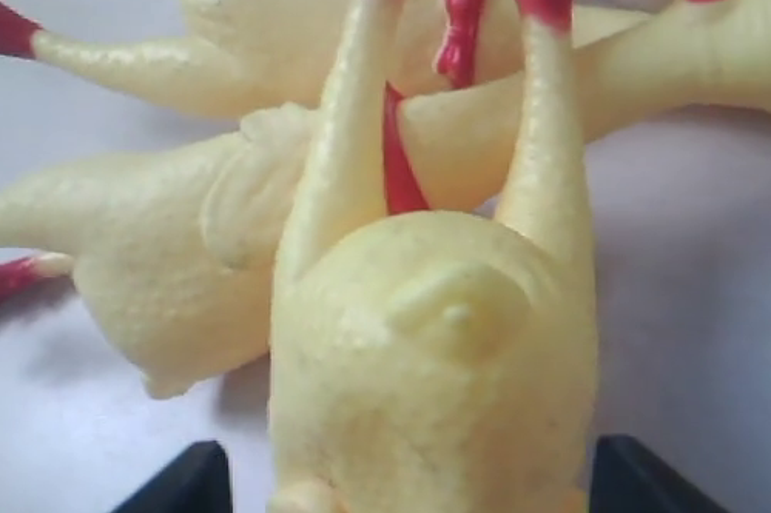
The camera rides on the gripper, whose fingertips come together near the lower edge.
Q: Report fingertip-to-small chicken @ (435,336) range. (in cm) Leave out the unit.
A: 3.6
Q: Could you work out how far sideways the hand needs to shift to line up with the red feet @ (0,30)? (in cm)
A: 16.7 to the left
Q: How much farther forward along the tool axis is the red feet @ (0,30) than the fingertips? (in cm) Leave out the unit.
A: 23.6
